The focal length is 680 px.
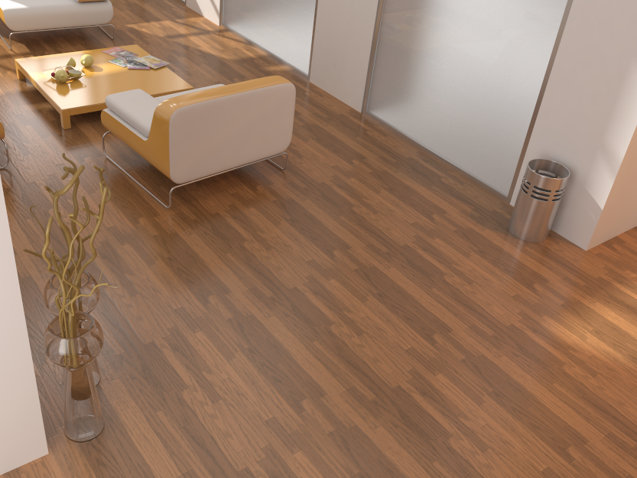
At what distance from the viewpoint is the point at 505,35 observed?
4.19m

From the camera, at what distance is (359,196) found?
14.3 feet

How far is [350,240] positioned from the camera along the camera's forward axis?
395 centimetres

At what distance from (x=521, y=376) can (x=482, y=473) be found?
624 mm

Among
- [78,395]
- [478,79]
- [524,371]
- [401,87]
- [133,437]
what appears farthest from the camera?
[401,87]

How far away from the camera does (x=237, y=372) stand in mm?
3006

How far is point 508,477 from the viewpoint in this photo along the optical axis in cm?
270

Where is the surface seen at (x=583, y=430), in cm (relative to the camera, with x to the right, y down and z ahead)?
(115, 83, 295)

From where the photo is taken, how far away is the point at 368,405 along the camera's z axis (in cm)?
293

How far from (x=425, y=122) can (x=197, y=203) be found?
1.85m

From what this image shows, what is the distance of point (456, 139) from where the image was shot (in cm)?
475

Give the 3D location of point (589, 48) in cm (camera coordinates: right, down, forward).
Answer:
(151, -106, 374)

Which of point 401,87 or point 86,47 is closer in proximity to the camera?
point 401,87

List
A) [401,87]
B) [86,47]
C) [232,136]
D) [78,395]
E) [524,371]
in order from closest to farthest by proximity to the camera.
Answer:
1. [78,395]
2. [524,371]
3. [232,136]
4. [401,87]
5. [86,47]

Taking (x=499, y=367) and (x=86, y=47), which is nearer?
(x=499, y=367)

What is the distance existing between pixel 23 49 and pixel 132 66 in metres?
1.18

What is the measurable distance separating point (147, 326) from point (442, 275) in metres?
1.61

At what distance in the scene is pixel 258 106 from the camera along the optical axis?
13.3ft

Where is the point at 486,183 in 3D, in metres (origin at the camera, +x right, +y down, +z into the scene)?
(1.15, -0.38, 4.64)

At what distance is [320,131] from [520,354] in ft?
8.04

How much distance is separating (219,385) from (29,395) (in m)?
0.81

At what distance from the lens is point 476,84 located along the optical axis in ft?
14.7

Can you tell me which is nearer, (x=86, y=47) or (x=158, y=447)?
(x=158, y=447)
